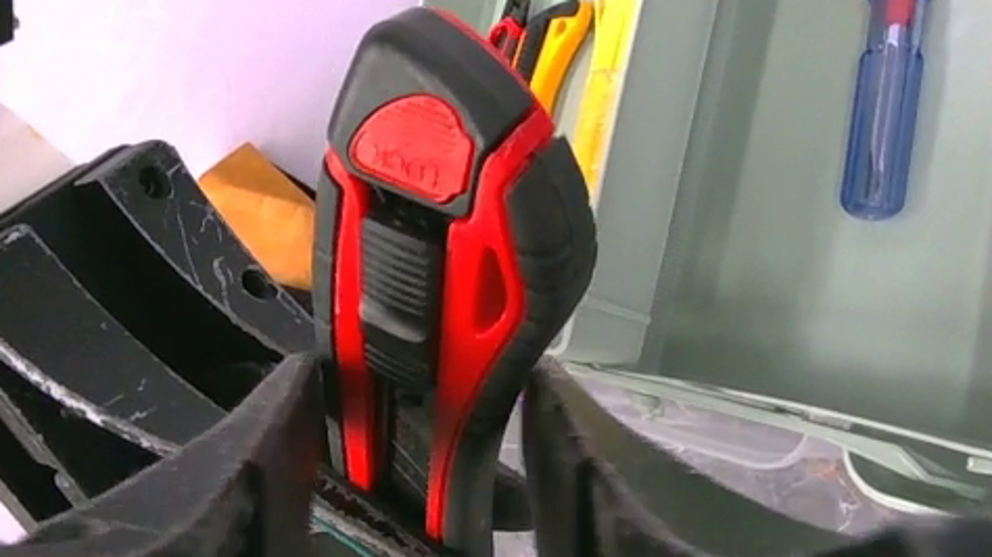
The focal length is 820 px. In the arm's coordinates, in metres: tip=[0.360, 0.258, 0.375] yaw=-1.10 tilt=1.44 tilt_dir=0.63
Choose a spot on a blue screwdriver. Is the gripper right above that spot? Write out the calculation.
Blue screwdriver: pixel (886, 94)
Going straight down, the gripper lands at: (940, 516)
Offset right in the image ~ 0.033 m, after correcting for the viewing angle (in raw pixels, the point is left of the landing spot)
Offset up in the image ~ 0.153 m
Image right, in the arm's axes = (cos(yaw), sin(yaw)) = (cos(-1.10), sin(-1.10)) = (0.454, -0.891)
Image up, in the arm's axes = (-sin(yaw), cos(yaw)) = (0.891, 0.454)
Move = offset right * image right + offset up * image up = 0.033 * (0.454, -0.891) + 0.153 * (0.891, 0.454) = (0.151, 0.040) m
Target = tip + move = (0.360, 0.258) + (0.151, 0.040) = (0.511, 0.298) m
Length of the move = sqrt(0.151**2 + 0.040**2) = 0.156 m
Lined up (within 0.02 m)? 0.156 >= 0.02, so no
